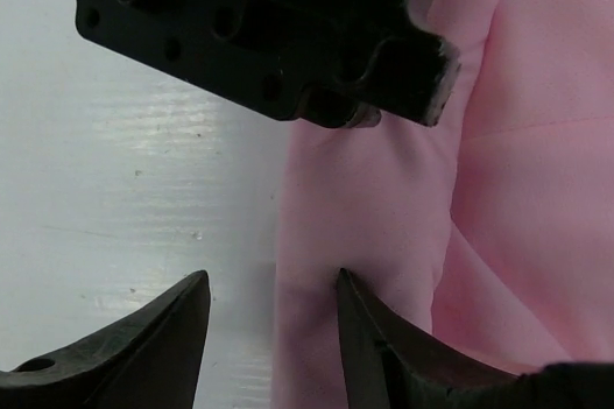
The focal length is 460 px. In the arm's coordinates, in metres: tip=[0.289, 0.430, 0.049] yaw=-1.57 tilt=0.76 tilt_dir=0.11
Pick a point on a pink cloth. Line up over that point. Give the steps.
Pink cloth: at (500, 231)
Where the gripper would land: (275, 279)
Offset right in the image ~ 0.080 m
Offset up in the image ~ 0.015 m
Image right, in the arm's axes = (cos(yaw), sin(yaw)) = (cos(-1.57), sin(-1.57)) = (0.001, -1.000)
Image up, in the arm's axes = (-sin(yaw), cos(yaw)) = (1.000, 0.001)
Move = offset right * image right + offset up * image up = 0.080 * (0.001, -1.000) + 0.015 * (1.000, 0.001) = (0.015, -0.080) m
New position = tip + move = (0.289, 0.430) + (0.015, -0.080) = (0.304, 0.350) m
Length of the move = sqrt(0.015**2 + (-0.080)**2) = 0.081 m
Lined up before the move (within 0.02 m)? 0.081 >= 0.02, so no
